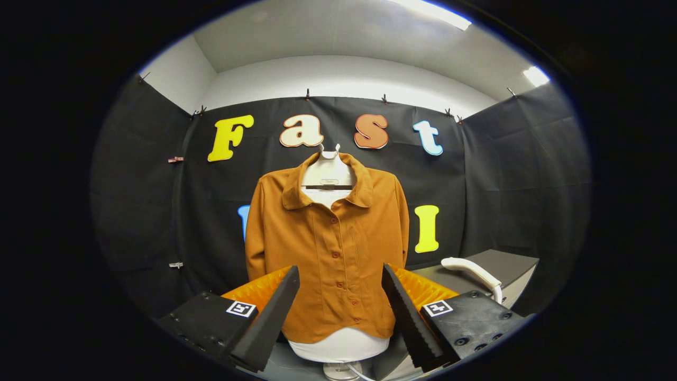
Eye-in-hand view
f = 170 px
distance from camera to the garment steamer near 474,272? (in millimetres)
About 355 millimetres from the camera.
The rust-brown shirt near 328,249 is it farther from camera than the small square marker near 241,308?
yes
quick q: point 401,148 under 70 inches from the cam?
yes
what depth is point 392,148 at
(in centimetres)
Its depth is about 95.6 centimetres.
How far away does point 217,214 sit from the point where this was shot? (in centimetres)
It's about 71.1 centimetres away.
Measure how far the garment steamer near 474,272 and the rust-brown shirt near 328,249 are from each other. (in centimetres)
I'd say 44.3 centimetres.
